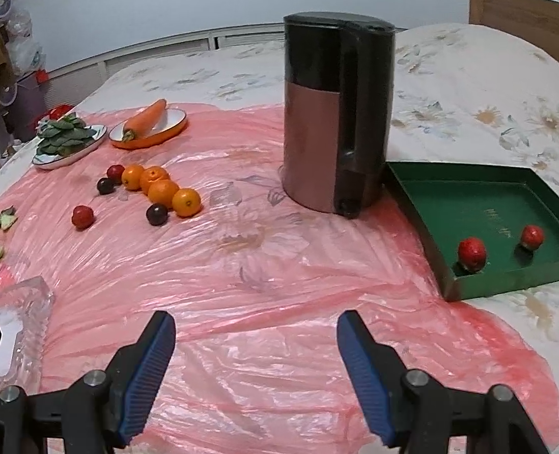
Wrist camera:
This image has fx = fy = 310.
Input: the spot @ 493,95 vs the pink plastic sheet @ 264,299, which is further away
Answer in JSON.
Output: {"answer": "spot @ 493,95"}
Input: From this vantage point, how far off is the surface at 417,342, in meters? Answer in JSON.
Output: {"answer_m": 0.218}
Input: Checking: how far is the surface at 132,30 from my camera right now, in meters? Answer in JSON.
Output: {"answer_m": 1.616}
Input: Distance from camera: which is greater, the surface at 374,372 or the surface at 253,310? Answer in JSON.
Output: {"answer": "surface at 253,310"}
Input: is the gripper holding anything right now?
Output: No, the dark jaws are open with nothing between them.
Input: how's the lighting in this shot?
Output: bright and fairly even
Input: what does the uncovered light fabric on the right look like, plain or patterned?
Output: It's off-white with a scattered floral print.
